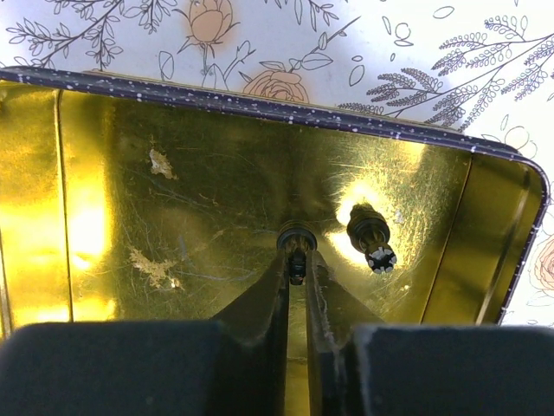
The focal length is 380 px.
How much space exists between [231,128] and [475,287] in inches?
4.44

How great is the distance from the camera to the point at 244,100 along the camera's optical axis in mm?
107

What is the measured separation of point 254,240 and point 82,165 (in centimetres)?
7.7

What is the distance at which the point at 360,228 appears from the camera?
0.158 meters

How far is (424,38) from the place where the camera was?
0.142 metres

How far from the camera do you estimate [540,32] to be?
0.458 feet

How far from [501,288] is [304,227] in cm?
8.0

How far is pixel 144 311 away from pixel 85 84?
11.7 cm

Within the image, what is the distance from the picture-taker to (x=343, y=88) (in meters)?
0.149

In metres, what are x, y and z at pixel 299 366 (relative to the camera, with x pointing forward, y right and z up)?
(0.193, 0.012, -0.082)

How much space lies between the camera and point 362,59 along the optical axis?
0.477 ft

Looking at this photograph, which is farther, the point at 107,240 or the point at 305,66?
the point at 107,240

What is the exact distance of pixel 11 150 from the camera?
4.86 inches

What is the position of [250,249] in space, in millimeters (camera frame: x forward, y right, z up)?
(170, -12, -19)

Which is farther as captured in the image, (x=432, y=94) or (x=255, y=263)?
(x=255, y=263)

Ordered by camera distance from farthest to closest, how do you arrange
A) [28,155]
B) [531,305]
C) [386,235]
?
1. [531,305]
2. [386,235]
3. [28,155]

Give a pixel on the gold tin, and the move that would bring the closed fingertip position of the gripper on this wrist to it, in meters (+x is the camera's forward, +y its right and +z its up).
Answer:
[61, 173], offset (0.009, -0.097, 0.034)

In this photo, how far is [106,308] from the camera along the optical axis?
0.182 metres
